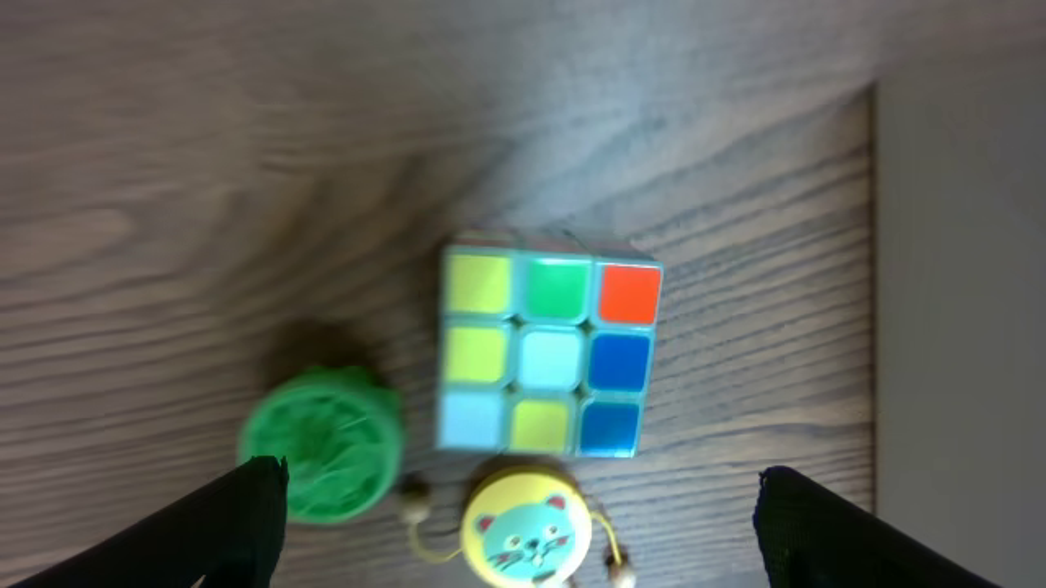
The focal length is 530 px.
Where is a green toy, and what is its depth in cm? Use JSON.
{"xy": [324, 423], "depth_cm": 17.5}
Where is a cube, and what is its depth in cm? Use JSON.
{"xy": [549, 291], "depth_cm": 13.5}
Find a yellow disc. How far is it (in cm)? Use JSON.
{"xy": [528, 516], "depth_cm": 20.3}
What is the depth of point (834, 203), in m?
0.192
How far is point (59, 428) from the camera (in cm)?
19.3
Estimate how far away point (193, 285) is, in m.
0.184
